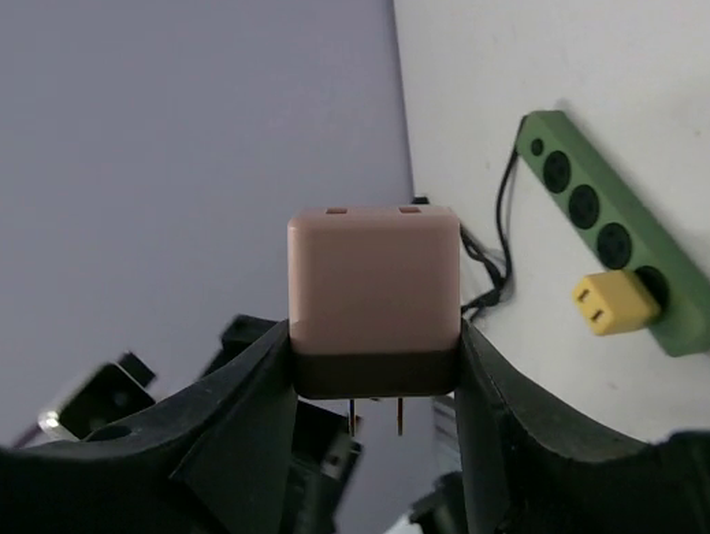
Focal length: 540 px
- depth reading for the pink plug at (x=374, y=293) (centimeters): 12
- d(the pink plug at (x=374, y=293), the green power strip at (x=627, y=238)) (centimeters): 33
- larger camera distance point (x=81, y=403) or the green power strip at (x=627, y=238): green power strip at (x=627, y=238)
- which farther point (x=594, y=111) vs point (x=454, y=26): point (x=454, y=26)
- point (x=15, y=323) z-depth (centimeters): 68
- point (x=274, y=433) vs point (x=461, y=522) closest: point (x=274, y=433)
